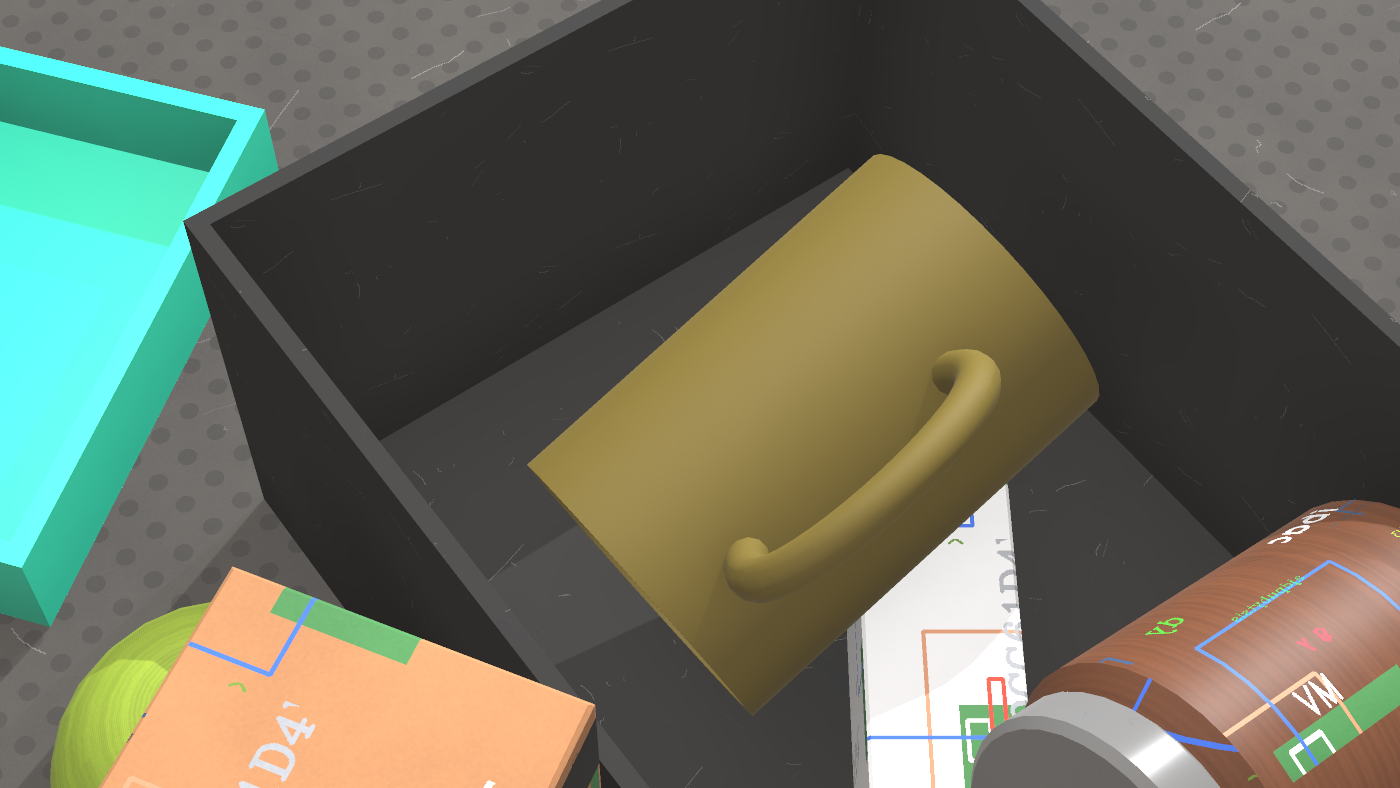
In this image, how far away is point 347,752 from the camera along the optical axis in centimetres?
34.6

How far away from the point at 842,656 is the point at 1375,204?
22.0 cm

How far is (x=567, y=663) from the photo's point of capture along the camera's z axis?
58.4 cm

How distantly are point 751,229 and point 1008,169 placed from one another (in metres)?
0.09

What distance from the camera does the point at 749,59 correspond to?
0.60m

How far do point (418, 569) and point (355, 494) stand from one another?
0.03 meters

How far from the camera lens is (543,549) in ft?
1.98

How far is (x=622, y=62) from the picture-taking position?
56.8cm

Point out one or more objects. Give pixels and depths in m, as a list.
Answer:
- mug (820, 426): 0.505 m

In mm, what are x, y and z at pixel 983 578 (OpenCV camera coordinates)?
(67, 44, 547)

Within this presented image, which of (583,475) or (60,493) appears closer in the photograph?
(583,475)

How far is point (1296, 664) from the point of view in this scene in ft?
1.52

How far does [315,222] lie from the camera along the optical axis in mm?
537

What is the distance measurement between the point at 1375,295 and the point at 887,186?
0.651 ft

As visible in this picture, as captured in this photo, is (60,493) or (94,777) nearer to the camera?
(94,777)

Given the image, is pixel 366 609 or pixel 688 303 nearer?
pixel 366 609

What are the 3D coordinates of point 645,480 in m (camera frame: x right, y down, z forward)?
(-0.012, 0.019, 0.506)

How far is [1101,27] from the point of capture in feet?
2.33
